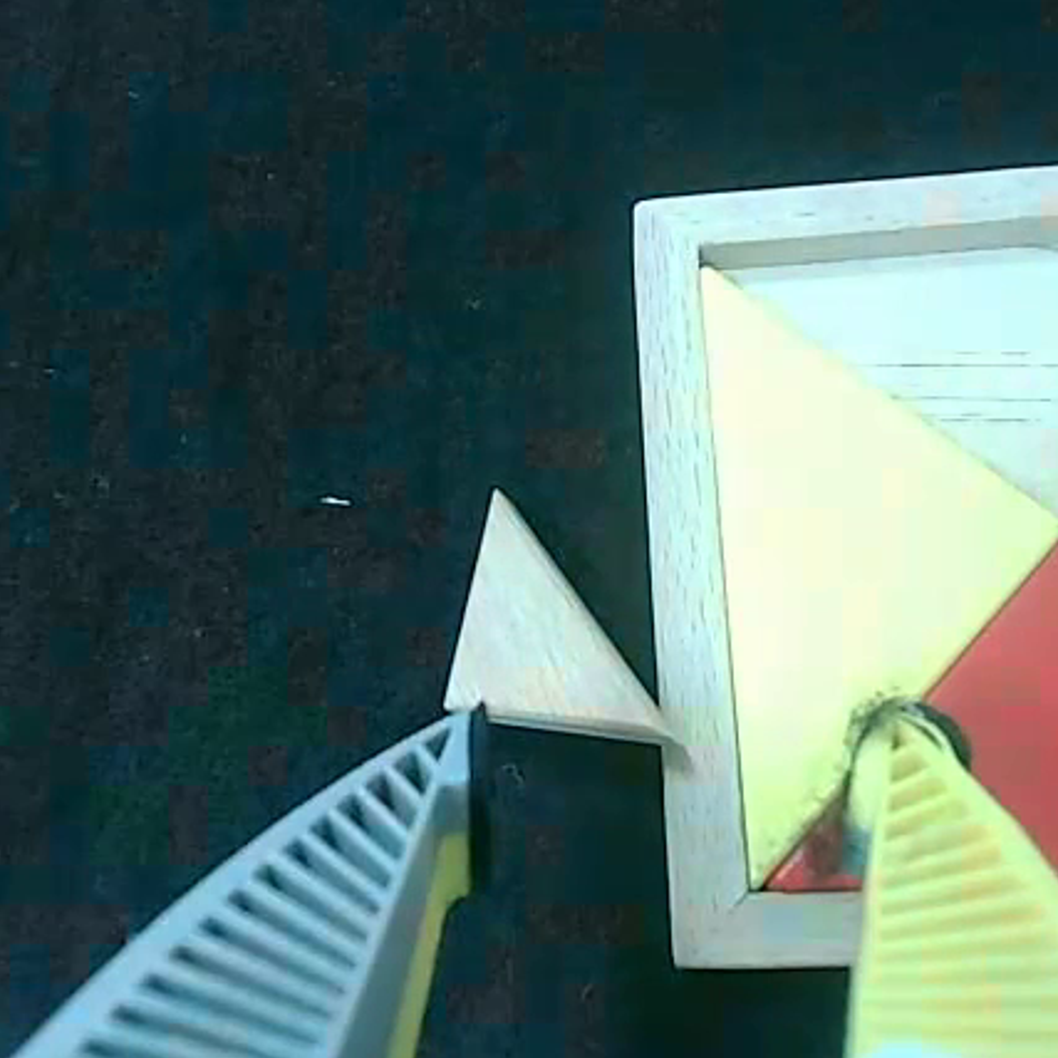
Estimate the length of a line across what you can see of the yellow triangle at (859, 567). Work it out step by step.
Real size: about 4.5 cm
Edges: (724, 579), (1045, 553)
Apparent size = sqrt((1045 - 724)^2 + (579 - 553)^2) = 322 px
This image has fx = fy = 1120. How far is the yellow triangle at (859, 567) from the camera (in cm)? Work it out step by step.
Depth = focal length * real size / apparent size = 1120 * 4.5 / 322 = 15.7 cm
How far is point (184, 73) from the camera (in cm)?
21.1
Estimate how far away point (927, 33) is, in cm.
19.7
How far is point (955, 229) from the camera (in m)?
0.180
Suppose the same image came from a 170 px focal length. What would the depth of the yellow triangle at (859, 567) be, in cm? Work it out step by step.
Depth = focal length * real size / apparent size = 170 * 4.5 / 322 = 2.4 cm
